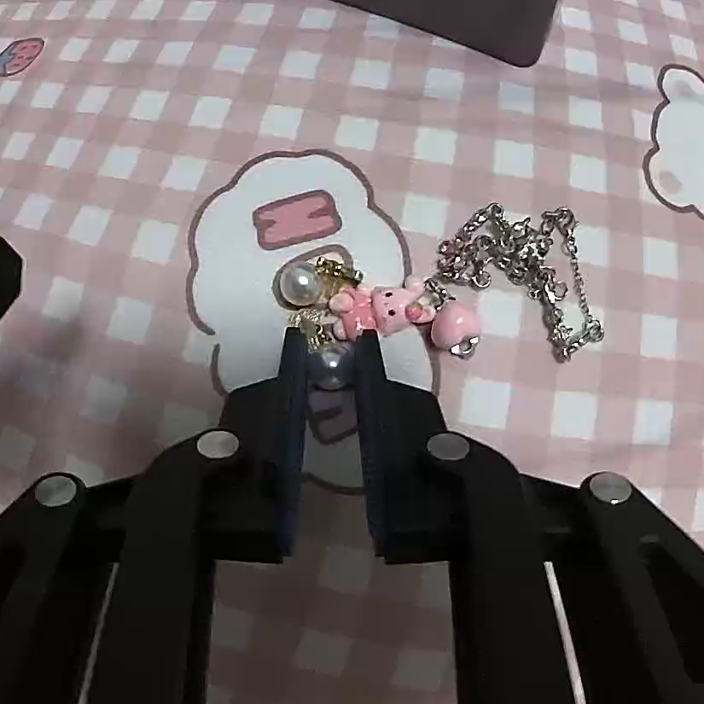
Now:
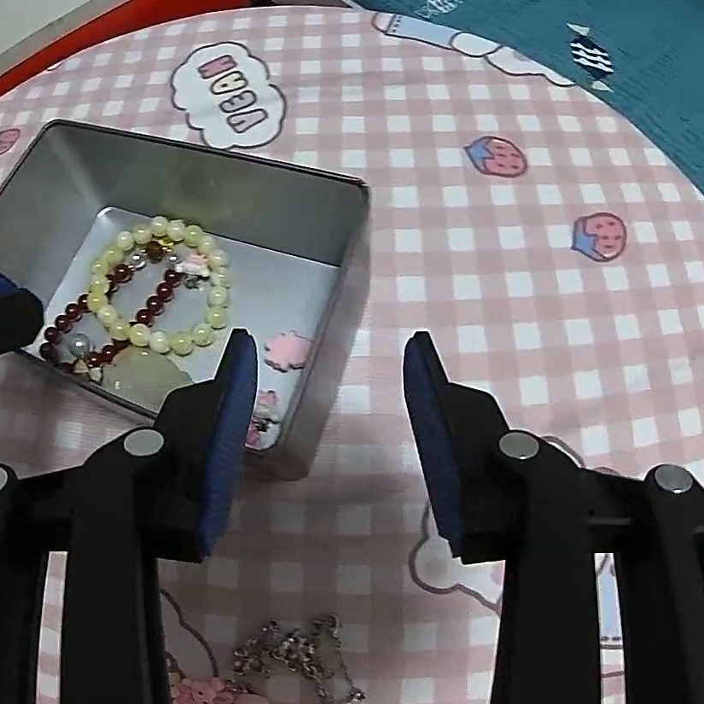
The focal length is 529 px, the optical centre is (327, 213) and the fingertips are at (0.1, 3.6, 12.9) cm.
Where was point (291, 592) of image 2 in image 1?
[518, 177]
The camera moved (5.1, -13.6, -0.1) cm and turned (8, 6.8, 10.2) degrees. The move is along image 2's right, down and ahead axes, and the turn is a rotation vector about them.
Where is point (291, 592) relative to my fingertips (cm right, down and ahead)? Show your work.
In image 1: (518, 177)
Lens distortion: too large to triangulate
Estimated depth ≈ 15.6 cm
Right of the camera ≈ -1.3 cm
Down from the camera ≈ 13.8 cm
From the fingertips = (right, down, depth) - fingertips = (-1.3, 13.8, 15.6) - (0.1, 3.6, 12.9) = (-1.4, 10.2, 2.7) cm
Would closing now pinch that exact spot? no
